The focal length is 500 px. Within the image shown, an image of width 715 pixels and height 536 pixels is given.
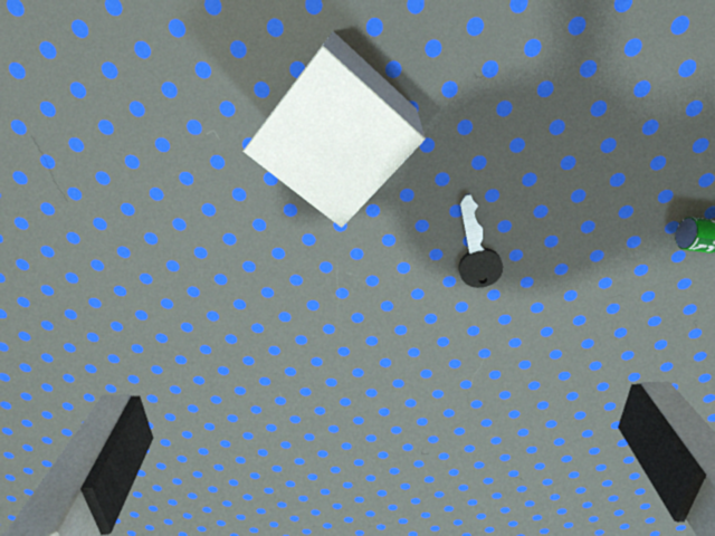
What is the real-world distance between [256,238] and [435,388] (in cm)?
12.8

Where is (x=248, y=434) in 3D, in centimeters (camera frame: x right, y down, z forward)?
(-6.5, 10.0, 29.9)

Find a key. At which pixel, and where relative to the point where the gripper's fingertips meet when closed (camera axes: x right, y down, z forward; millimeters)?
[477,255], offset (49, -36, 123)

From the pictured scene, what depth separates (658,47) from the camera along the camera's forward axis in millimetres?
185

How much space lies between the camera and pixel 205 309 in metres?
0.25

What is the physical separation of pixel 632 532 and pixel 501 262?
0.24 meters

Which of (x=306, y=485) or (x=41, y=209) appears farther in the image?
(x=306, y=485)

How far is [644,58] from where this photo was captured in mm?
187

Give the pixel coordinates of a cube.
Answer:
(337,132)

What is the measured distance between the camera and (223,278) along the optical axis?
0.797 ft

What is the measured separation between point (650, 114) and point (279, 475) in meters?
0.28

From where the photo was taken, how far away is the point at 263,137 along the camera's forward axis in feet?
0.54

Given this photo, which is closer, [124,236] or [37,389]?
[124,236]

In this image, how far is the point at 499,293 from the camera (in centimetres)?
24.2

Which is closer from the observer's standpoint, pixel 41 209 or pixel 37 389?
pixel 41 209

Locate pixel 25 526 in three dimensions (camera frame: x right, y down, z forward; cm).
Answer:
(-5.2, 4.0, 7.8)

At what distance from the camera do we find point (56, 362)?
0.899 feet

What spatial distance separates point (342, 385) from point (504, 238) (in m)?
0.12

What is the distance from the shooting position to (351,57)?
0.564 ft
